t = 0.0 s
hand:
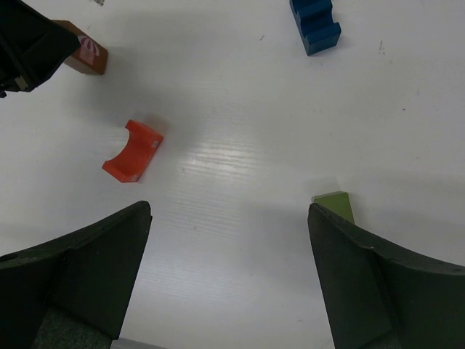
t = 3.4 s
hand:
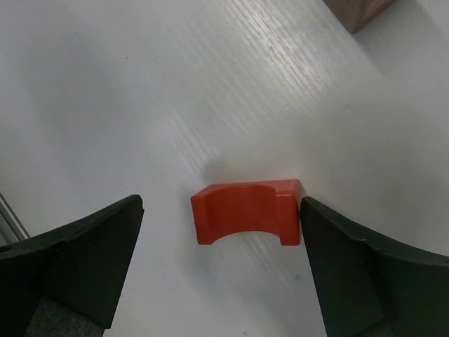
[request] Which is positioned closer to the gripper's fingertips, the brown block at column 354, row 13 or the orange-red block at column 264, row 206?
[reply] the orange-red block
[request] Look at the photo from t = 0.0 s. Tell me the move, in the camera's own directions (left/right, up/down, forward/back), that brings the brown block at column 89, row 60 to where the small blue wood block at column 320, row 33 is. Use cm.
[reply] right 23.2 cm, then up 0.8 cm, then back 4.0 cm
